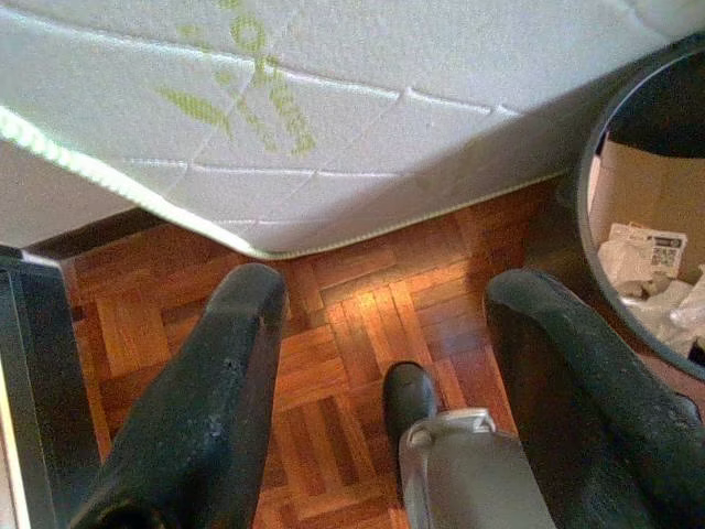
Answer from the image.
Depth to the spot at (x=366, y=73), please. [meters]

It's about 0.274 meters away.

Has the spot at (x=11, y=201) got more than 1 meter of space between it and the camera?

No

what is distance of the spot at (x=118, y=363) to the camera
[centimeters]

That's 70.6 centimeters.

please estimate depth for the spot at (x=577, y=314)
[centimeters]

Close to 7.5 centimeters.

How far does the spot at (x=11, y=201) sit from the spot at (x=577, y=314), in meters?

Straight line: 0.662 meters.

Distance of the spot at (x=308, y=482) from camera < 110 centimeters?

Yes

